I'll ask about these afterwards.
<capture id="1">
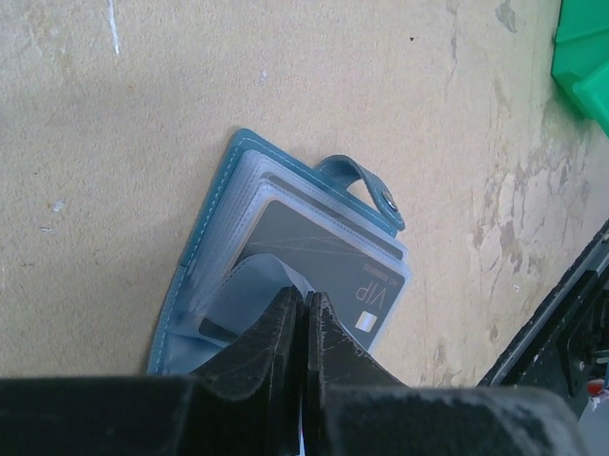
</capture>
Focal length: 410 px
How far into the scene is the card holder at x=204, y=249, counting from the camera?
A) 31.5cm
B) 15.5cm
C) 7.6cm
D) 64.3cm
B
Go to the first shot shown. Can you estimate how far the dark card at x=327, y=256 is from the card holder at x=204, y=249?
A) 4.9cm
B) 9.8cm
A
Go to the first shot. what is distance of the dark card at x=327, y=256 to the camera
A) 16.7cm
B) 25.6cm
A
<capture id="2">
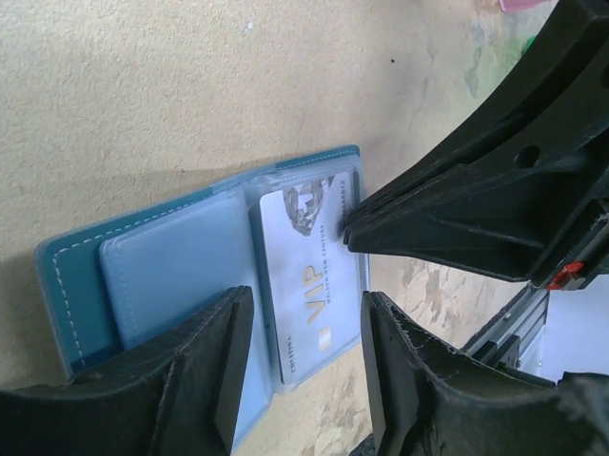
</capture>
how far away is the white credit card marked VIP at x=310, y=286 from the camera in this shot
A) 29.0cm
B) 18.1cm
B
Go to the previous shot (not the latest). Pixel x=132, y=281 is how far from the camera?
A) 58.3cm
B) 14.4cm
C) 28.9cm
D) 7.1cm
B
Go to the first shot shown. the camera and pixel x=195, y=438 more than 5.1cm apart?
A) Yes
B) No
B
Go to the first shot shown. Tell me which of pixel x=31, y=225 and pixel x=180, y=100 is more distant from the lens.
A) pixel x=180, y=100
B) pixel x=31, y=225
A
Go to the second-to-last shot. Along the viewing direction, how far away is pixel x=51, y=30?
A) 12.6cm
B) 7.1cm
A
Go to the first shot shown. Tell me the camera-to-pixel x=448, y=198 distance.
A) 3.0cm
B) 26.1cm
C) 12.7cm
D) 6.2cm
B
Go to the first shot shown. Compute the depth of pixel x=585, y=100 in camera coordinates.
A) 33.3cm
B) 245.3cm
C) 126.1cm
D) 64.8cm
A
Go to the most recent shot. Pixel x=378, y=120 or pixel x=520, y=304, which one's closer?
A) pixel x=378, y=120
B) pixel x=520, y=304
A
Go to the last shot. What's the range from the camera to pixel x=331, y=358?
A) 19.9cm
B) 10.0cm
A
